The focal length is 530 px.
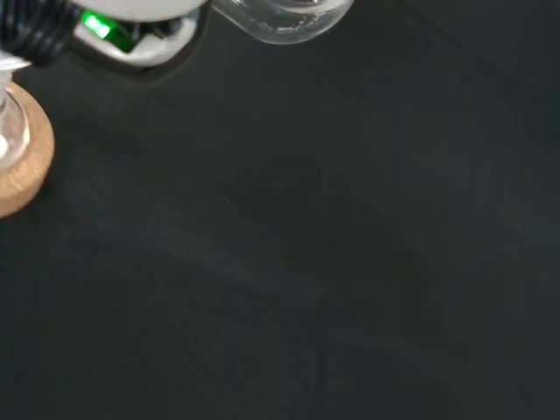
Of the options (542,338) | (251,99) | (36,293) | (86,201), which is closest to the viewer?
(36,293)

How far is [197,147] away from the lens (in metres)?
0.398

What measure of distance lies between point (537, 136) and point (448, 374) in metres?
0.388

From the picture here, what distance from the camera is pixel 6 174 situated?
279mm

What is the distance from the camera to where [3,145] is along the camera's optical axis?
274mm

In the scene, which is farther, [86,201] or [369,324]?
[369,324]

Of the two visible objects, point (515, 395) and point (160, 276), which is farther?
point (515, 395)

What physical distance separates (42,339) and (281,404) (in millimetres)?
157

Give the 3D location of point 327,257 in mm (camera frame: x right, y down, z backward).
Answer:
(36, 38, -429)

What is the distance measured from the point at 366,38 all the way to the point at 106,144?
324 millimetres

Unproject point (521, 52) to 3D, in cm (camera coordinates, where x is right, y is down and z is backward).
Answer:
(33.9, -22.5, -76.4)

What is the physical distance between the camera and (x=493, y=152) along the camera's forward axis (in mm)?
627

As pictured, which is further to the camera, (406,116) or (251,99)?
(406,116)

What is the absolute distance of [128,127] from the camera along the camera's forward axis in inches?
14.64

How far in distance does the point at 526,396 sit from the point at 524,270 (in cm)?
13.5

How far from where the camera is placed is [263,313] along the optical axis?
37.8 cm

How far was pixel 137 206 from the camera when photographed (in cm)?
35.5

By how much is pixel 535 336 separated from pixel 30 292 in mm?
469

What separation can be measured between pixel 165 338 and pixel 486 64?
558mm

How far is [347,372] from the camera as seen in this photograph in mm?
400

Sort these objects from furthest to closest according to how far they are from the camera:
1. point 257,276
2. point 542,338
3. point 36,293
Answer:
1. point 542,338
2. point 257,276
3. point 36,293

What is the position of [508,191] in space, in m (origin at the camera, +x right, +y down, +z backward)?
(0.258, -0.022, -0.615)

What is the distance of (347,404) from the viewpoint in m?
0.389
